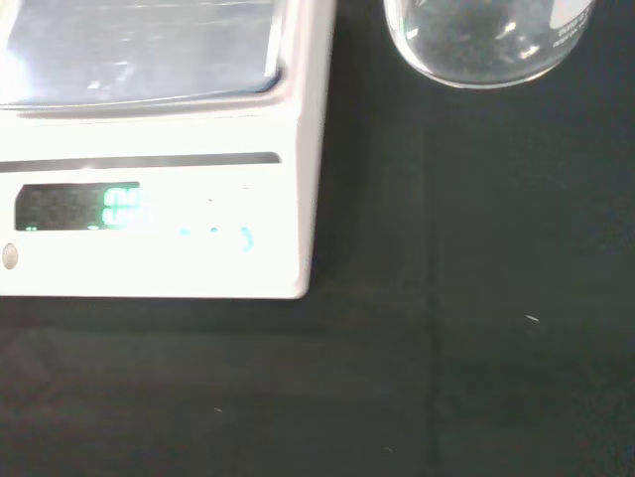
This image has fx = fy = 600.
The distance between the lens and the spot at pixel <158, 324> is 32.8 cm.
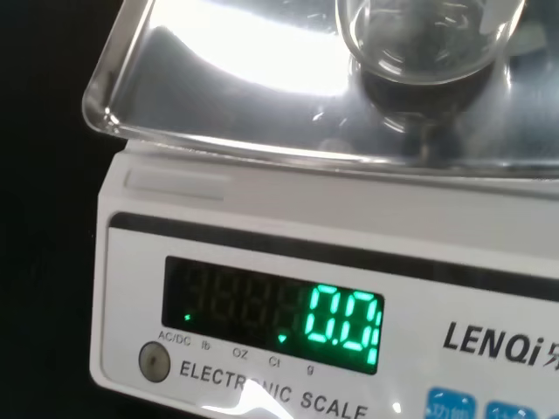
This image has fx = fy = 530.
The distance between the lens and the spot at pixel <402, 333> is 16.2 cm.
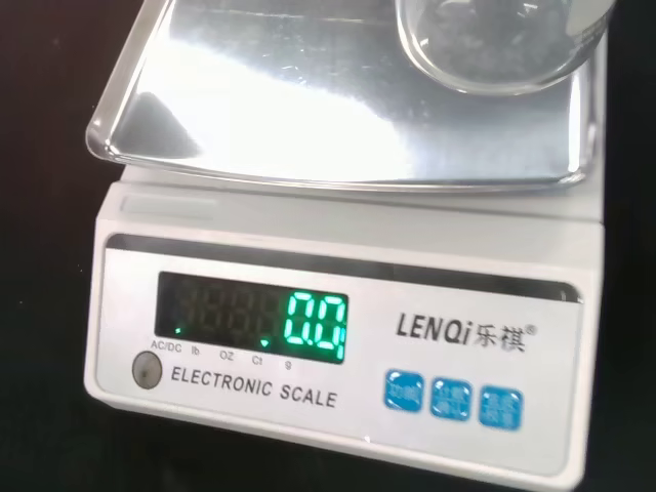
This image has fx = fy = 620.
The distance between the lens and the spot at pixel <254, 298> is 23.7 cm.
